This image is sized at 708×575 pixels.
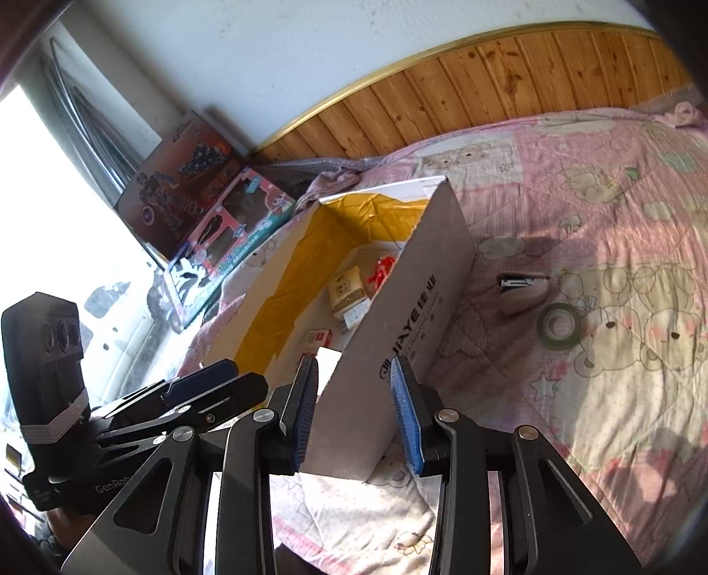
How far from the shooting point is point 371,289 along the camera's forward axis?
0.388 metres

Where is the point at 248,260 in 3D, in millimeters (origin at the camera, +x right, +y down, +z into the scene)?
(-263, -84, 667)

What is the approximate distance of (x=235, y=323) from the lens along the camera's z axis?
1.139 ft

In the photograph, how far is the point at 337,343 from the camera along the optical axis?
14.54 inches

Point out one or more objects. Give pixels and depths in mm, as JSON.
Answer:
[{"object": "white cardboard box", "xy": [425, 283], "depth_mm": 240}, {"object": "stapler", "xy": [522, 288], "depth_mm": 240}, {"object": "tape roll", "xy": [559, 325], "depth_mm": 205}]

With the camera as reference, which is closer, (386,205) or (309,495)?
(309,495)

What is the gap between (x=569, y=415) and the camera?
157 millimetres

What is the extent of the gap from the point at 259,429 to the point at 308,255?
1.198 feet

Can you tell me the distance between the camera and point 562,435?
152 millimetres

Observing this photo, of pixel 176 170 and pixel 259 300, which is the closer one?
pixel 259 300

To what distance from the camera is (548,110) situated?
37.8 centimetres

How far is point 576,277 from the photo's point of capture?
220mm

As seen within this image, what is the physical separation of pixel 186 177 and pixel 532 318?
0.999 meters

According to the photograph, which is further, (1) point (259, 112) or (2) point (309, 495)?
(1) point (259, 112)

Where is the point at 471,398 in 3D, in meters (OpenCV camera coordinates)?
(0.114, 0.099, 0.226)

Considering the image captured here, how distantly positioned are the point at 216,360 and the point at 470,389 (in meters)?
0.312

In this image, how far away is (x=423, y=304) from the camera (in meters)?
0.242

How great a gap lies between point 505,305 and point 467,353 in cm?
6.3
